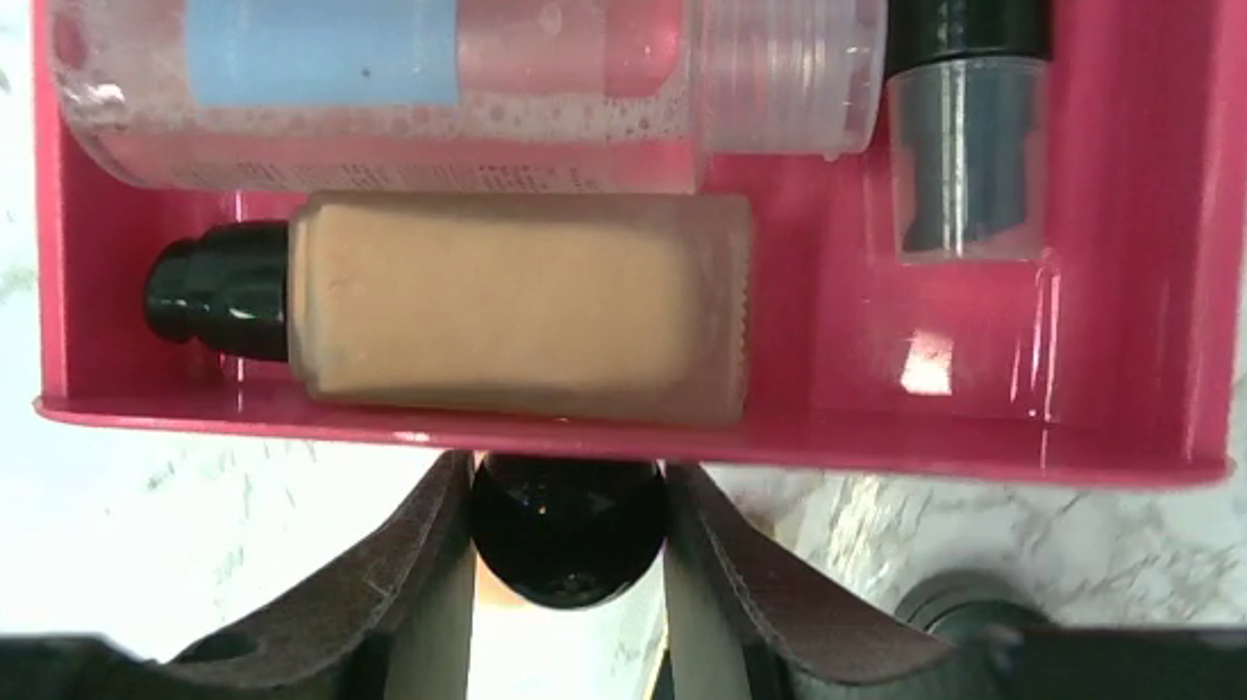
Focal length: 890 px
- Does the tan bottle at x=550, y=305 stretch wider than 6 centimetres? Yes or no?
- no
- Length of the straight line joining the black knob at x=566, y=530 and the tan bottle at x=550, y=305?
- They're about 3.5 centimetres apart.
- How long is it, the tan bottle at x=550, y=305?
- Looks like 9.5 centimetres.
